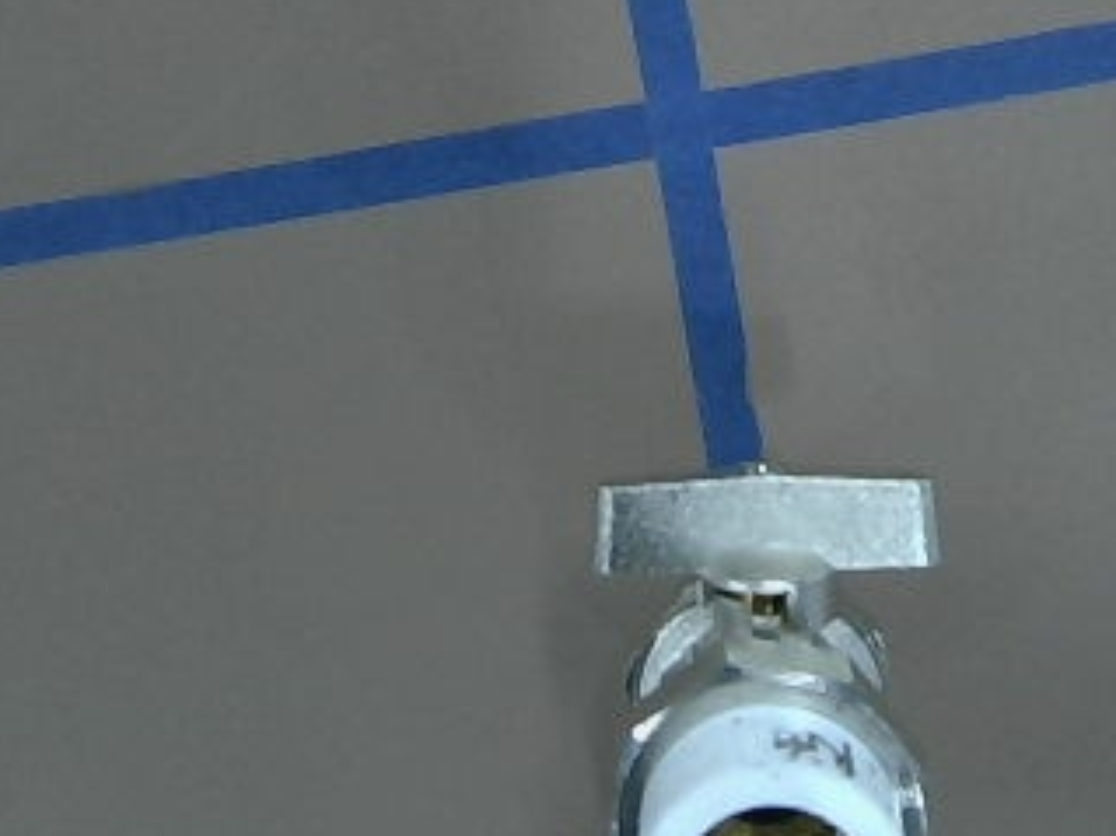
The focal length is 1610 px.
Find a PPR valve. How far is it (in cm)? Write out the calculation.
Location: (764, 760)
Endpoints: (626, 744), (895, 731)
Apparent span = sqrt((895 - 626)^2 + (744 - 731)^2) = 269 px
Actual span: about 3.4 cm
Distance = focal length * actual span / apparent span = 1610 * 3.4 / 269 = 20.3 cm
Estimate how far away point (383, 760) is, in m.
0.282
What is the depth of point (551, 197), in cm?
27.4
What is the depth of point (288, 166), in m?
0.275
